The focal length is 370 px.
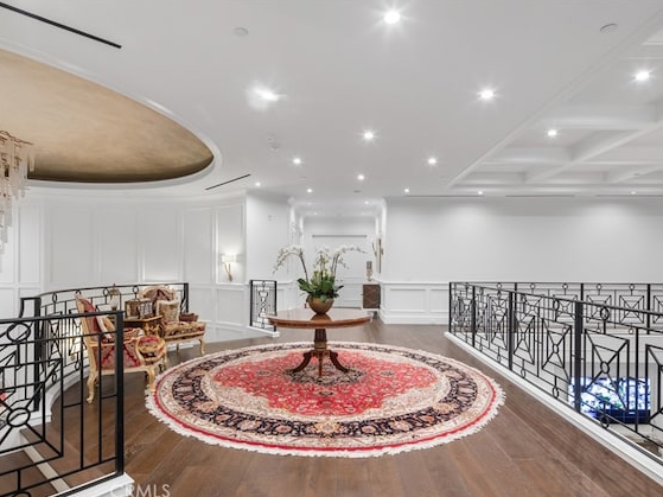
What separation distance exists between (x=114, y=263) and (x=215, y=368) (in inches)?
218

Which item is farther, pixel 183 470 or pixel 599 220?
pixel 599 220

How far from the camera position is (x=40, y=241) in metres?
8.28

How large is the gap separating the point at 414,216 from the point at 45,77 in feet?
23.1

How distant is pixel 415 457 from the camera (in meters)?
2.75

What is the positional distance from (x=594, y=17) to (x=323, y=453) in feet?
11.5

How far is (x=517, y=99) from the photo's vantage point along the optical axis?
3.51m

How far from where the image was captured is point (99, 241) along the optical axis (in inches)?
345

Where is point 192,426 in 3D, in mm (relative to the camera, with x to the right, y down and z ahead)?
(-1226, 1573, 3249)

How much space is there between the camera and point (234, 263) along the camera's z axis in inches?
329

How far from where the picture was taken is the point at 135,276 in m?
8.94

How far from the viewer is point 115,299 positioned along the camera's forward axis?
19.4 feet

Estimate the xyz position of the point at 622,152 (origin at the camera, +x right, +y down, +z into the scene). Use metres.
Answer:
(4.66, -1.54, 5.83)

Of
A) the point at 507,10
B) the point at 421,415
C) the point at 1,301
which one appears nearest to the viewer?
the point at 507,10

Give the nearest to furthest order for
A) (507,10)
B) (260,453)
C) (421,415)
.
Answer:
(507,10) → (260,453) → (421,415)

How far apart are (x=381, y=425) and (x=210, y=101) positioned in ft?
11.3

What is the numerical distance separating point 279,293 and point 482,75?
6.62 metres

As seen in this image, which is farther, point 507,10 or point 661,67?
point 661,67

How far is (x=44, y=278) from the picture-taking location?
827 centimetres

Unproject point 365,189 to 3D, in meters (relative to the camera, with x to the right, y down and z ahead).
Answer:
(0.74, -1.28, 7.87)

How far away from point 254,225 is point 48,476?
5.94m

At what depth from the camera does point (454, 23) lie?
7.83ft

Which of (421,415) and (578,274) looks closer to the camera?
(421,415)
